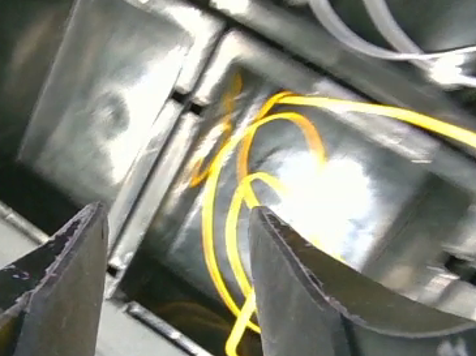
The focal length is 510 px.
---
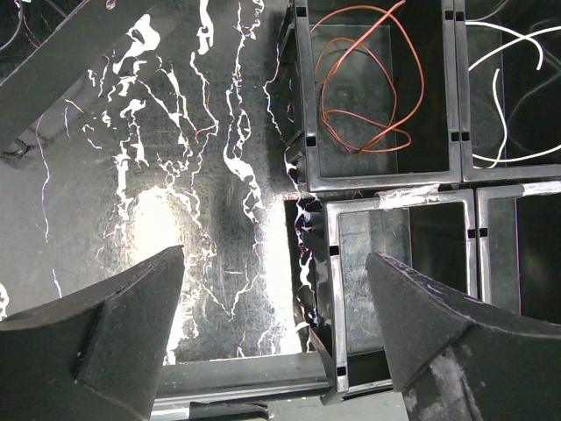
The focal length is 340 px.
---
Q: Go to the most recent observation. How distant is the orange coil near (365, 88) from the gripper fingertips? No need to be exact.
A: Roughly 232 millimetres.
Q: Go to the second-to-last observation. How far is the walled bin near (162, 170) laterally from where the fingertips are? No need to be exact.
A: Left by 7 millimetres.
